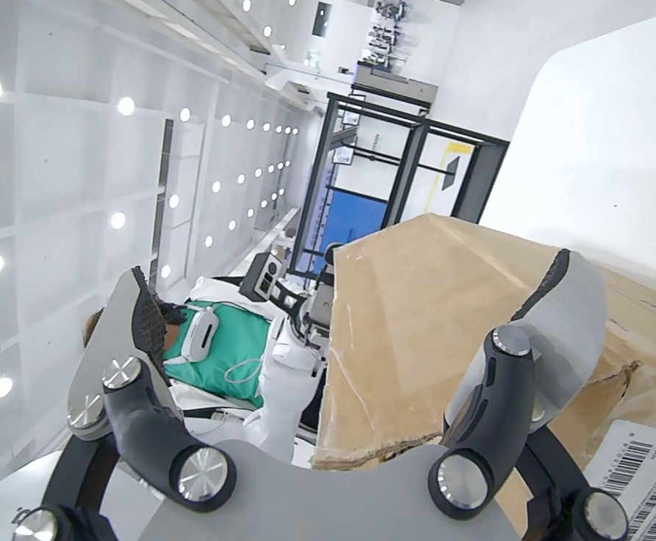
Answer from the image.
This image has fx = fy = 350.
Along the camera's viewing axis, the surface at (600, 292) is 3.4 in out.
From the lens, the surface at (88, 71) is about 155.1 in away.
Measured from the camera, the surface at (243, 339) is 45.1 in away.
The camera is separated from the surface at (646, 102) by 11.4 in.
The surface at (581, 354) appears at a camera distance of 3.2 in.
Measured from the camera, the surface at (24, 135) sits behind the surface at (210, 335) by 94.9 in.
